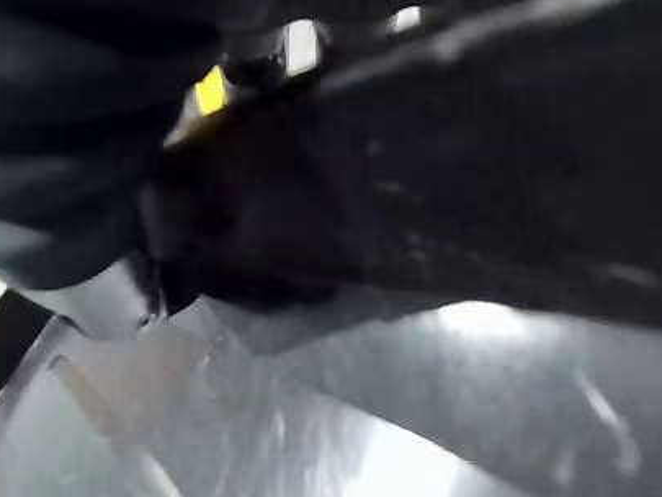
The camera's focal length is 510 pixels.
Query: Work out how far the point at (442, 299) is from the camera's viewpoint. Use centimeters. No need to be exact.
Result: 10 centimeters from the camera.
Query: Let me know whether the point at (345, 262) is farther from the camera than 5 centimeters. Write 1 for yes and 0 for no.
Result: 1
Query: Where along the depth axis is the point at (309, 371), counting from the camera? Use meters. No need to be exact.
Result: About 0.11 meters from the camera.
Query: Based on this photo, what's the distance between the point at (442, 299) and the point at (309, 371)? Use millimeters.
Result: roughly 32 millimeters
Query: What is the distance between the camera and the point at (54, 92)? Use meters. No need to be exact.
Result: Maybe 0.05 meters.
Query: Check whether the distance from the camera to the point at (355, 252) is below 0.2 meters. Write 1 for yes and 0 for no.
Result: 1
